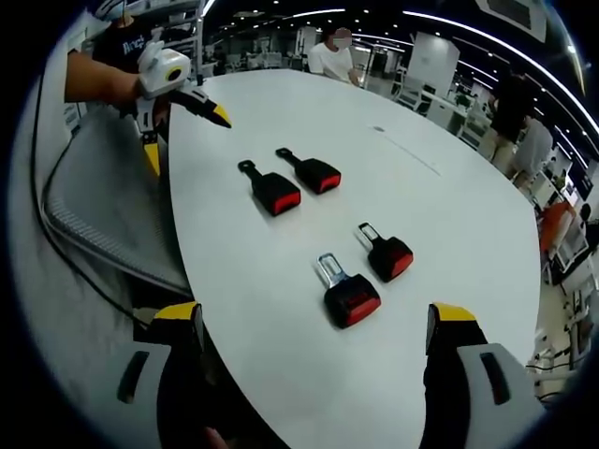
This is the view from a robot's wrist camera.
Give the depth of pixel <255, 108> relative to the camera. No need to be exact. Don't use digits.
Twenty-four inches
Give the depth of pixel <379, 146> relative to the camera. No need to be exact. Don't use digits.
Twenty inches
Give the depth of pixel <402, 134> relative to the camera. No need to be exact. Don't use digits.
Twenty-four inches
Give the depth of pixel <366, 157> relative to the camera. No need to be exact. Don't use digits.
Eighteen inches
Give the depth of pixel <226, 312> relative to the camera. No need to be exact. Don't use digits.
Eight inches
